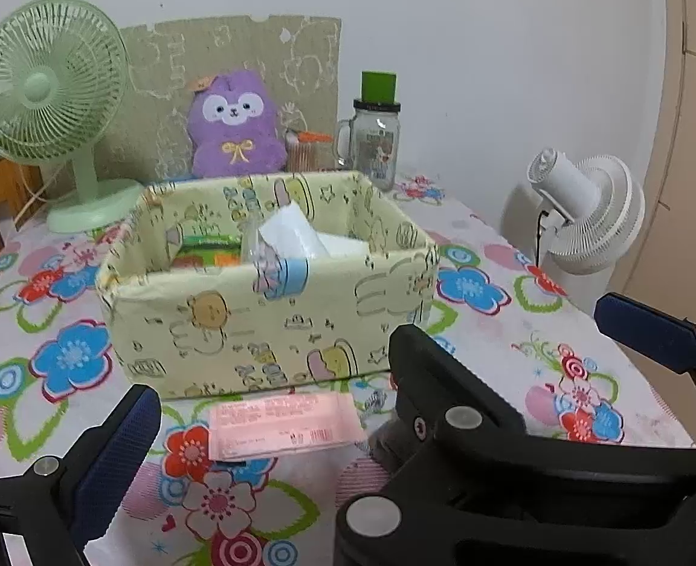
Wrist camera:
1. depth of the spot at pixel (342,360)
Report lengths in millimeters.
Around 233 millimeters.
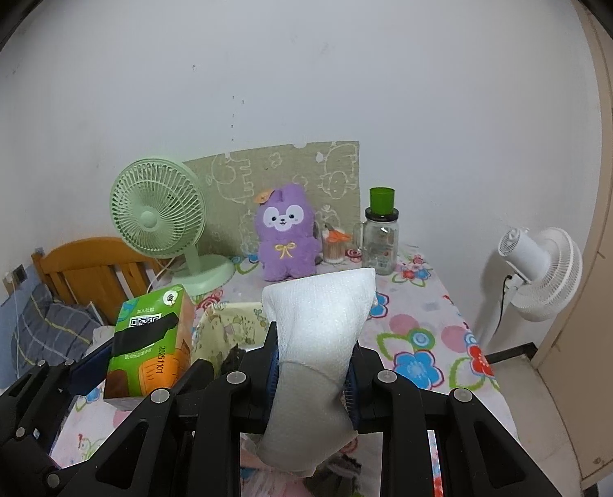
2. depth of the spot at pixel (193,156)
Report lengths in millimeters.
Around 575 millimeters.
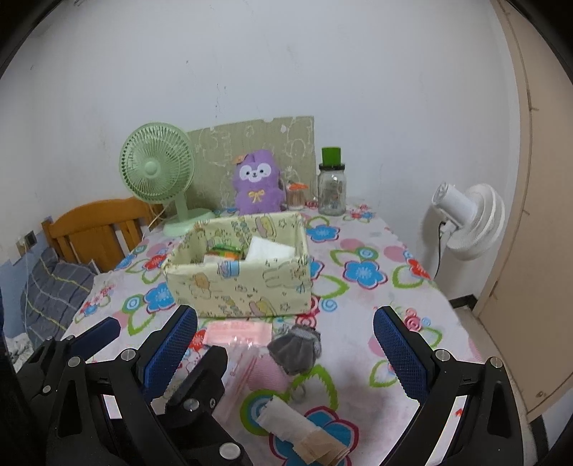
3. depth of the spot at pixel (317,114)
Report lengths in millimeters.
Around 589 millimeters.
